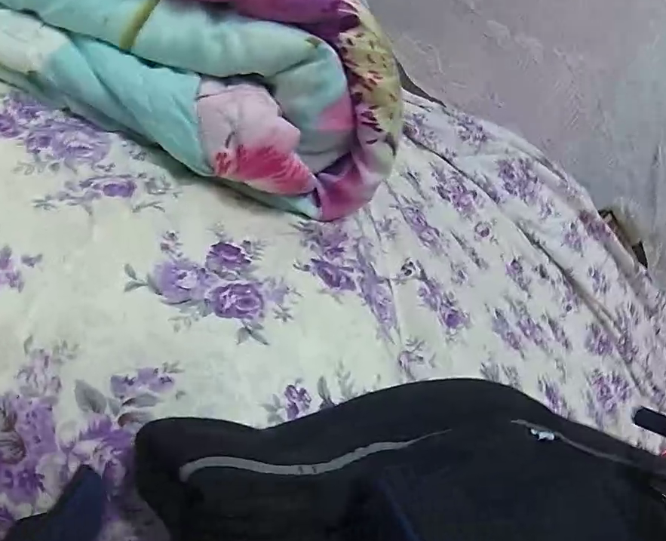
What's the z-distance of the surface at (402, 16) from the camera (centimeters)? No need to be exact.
54 centimeters
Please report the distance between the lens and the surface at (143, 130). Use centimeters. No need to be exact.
19 centimeters
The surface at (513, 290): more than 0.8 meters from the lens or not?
nope
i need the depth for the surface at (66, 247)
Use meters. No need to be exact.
0.13 meters
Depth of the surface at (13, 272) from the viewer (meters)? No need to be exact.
0.11 meters
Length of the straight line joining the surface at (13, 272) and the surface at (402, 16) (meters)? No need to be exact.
0.58 meters
